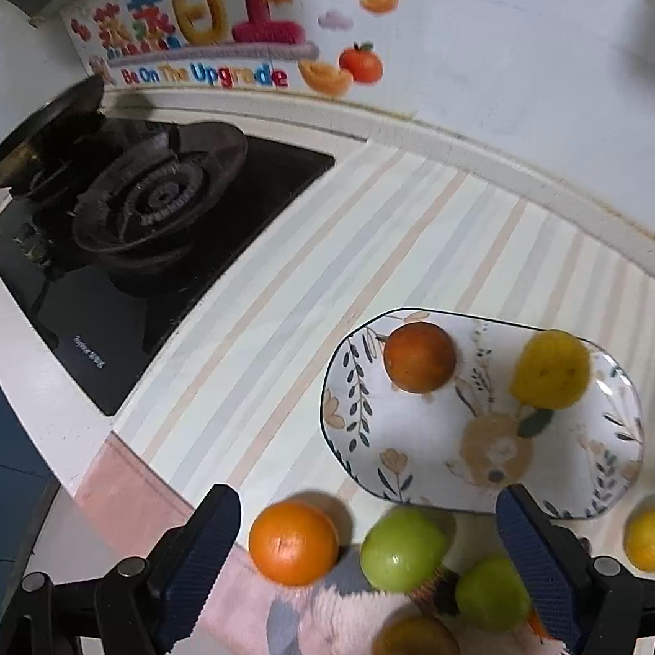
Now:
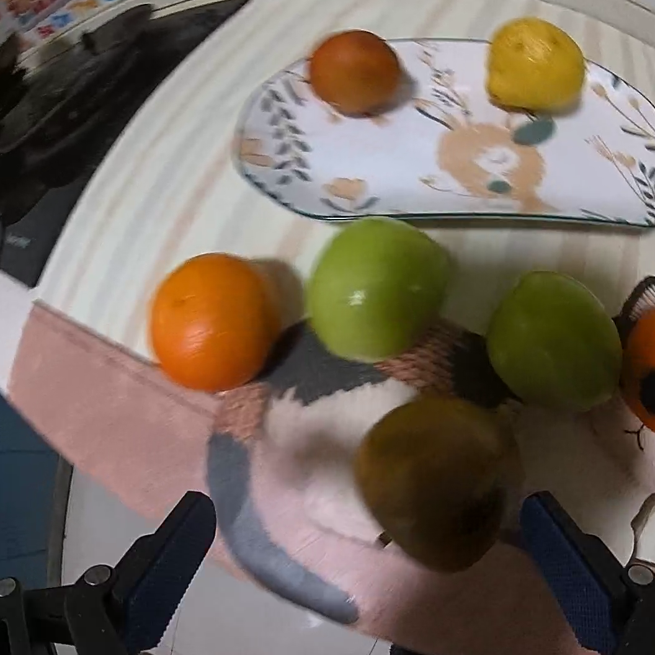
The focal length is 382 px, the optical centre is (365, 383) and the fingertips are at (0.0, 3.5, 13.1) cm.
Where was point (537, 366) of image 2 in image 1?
[479, 611]
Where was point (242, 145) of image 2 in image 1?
[327, 406]
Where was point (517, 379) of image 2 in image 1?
[467, 611]
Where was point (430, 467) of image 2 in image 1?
out of view
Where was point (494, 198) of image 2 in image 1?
[489, 488]
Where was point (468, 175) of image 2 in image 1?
[478, 464]
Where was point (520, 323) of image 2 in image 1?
[475, 587]
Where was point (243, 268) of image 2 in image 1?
[320, 520]
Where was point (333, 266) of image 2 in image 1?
[380, 540]
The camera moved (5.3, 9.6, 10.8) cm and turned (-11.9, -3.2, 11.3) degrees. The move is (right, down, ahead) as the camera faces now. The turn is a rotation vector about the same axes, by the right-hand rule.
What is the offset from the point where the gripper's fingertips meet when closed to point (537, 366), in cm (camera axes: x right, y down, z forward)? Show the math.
Same point in image 1: (479, 611)
Lens distortion: too large to triangulate
Estimated depth ~ 12.9 cm
Right of the camera ~ 6.2 cm
Down from the camera ~ -0.6 cm
Offset = (right, down, depth) - fingertips = (6.2, -0.6, 12.9) - (0.0, 3.5, 13.1) = (6.2, -4.1, -0.2) cm
Between the fingers? no
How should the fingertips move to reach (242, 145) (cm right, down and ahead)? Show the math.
Same point in image 1: (327, 406)
Lens distortion: too large to triangulate
Estimated depth ~ 17.8 cm
Right of the camera ~ -7.0 cm
Down from the camera ~ -13.6 cm
Offset = (right, down, depth) - fingertips = (-7.0, -13.6, 17.8) - (0.0, 3.5, 13.1) = (-7.0, -17.1, 4.7) cm
Between the fingers? no
